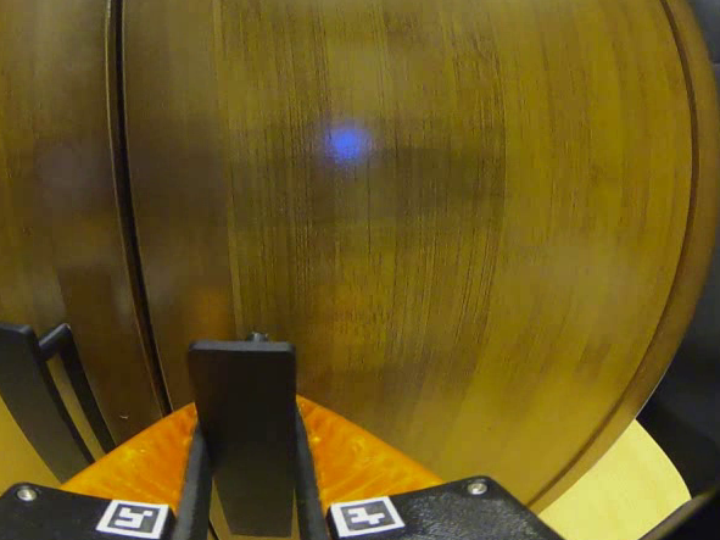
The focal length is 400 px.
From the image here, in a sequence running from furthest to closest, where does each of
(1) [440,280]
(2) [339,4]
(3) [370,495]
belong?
(1) [440,280], (2) [339,4], (3) [370,495]

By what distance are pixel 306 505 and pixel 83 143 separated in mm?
169

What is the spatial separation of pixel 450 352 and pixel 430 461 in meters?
0.119

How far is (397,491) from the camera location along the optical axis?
3.62 inches

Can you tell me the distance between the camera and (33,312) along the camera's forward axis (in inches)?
6.23

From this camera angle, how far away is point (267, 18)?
0.124m

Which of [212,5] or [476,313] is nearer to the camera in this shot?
[212,5]

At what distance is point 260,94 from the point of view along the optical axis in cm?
13.7

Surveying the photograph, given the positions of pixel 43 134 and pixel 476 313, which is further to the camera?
pixel 476 313

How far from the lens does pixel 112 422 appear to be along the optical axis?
0.595 ft

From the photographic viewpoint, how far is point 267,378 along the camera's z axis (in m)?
0.120

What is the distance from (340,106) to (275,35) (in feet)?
0.142

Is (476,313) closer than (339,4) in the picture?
No

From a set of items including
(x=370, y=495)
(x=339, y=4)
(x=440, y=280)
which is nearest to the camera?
(x=370, y=495)

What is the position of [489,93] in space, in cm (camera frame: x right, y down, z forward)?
(6.6, -8.8, 15.9)

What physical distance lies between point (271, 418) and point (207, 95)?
0.140 m

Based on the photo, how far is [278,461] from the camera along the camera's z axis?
0.428 feet

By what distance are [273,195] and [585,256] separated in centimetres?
18.5

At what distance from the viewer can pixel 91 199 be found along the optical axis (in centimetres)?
13.2

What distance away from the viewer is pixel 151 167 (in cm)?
13.5

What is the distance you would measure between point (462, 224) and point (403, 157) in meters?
0.047

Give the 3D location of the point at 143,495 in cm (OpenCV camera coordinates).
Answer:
(-5.1, 7.2, 7.7)

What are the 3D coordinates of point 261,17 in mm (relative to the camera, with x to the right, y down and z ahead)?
(-33, -116, 123)
